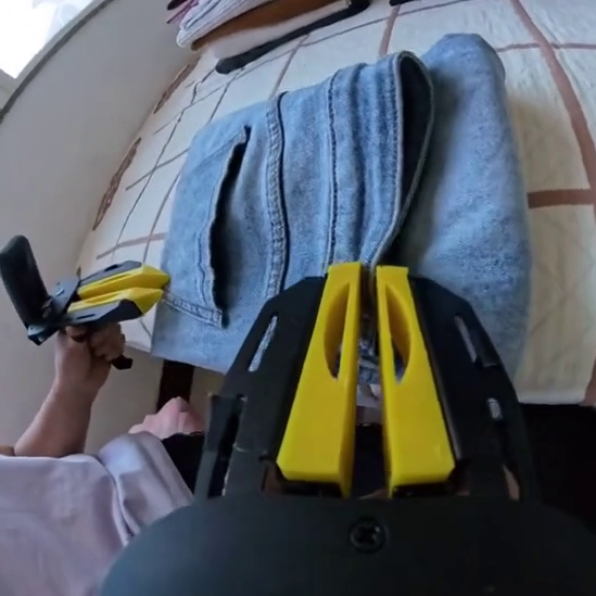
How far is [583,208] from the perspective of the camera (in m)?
0.143

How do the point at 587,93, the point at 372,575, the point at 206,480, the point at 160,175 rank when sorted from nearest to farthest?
the point at 372,575
the point at 206,480
the point at 587,93
the point at 160,175

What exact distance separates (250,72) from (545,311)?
2.452 feet

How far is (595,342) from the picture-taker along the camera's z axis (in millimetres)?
134

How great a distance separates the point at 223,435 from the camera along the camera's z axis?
70 millimetres

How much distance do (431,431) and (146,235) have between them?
643 millimetres

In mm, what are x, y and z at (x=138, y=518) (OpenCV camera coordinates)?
(-206, 249, 284)

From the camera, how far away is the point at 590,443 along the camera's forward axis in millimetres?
143

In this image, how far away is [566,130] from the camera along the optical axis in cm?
15.9

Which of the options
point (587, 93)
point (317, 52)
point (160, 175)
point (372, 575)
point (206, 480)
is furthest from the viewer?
point (160, 175)

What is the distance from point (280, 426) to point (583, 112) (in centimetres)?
32.0

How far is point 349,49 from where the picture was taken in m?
0.399

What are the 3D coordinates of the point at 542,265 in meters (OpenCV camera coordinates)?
(0.163, -0.024, 0.159)

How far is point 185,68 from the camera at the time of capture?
1.125 meters

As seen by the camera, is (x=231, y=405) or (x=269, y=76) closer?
(x=231, y=405)

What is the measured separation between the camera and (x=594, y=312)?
0.133m

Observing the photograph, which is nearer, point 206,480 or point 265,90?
point 206,480

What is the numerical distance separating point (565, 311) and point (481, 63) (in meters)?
0.184

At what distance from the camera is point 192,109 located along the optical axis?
73.4cm

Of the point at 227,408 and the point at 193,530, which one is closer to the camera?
the point at 193,530

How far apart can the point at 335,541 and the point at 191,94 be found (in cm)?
107.8

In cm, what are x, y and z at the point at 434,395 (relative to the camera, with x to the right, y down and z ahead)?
(3.3, 2.5, 6.7)

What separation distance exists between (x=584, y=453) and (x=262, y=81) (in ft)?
2.440
